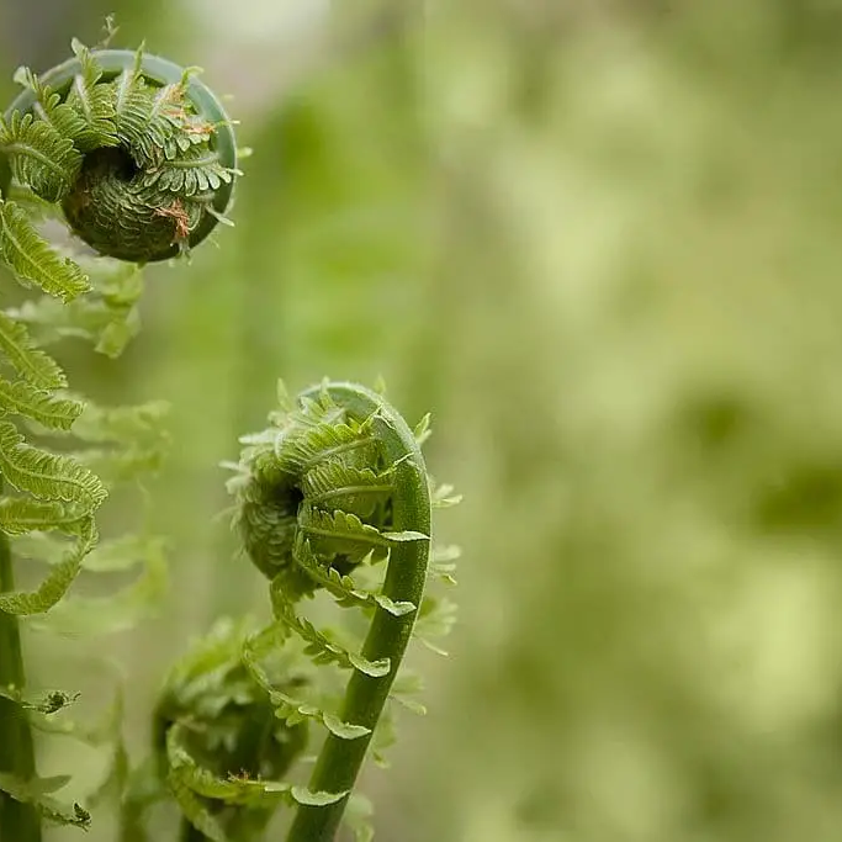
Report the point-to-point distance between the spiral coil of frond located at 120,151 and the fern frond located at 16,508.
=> 6 cm
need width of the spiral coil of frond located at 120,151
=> 4 cm
